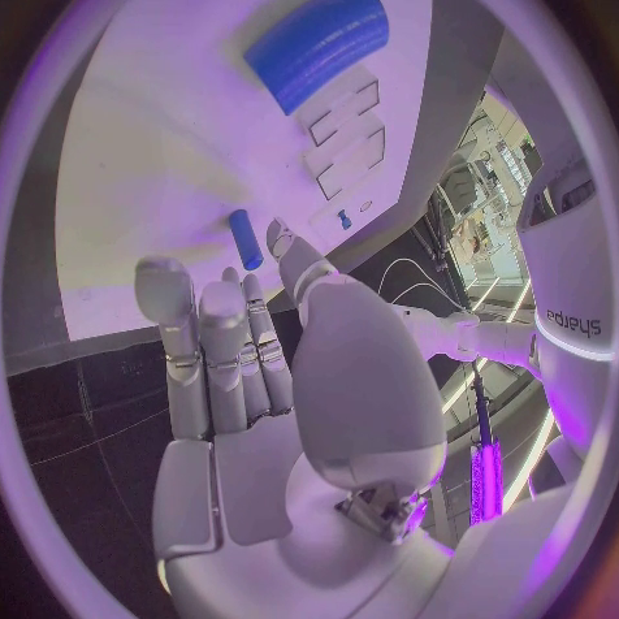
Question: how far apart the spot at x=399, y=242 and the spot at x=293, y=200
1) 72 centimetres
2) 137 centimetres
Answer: 1

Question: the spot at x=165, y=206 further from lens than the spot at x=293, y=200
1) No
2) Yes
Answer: 1

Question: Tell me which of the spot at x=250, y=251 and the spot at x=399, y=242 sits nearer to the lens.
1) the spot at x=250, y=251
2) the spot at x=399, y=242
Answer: 1

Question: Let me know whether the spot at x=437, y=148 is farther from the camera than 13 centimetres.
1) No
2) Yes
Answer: 2

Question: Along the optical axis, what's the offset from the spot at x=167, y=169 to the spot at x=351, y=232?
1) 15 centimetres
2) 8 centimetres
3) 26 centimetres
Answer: 3

